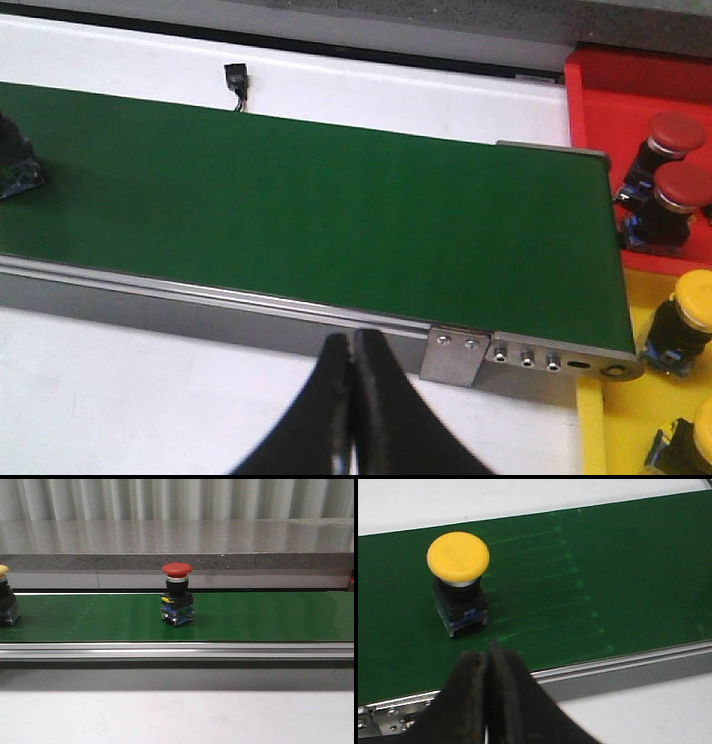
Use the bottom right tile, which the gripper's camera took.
The true width of the yellow button at <457, 558> is 3.6 centimetres.
The range from the camera to the yellow button at <457, 558> is 25.2 centimetres.
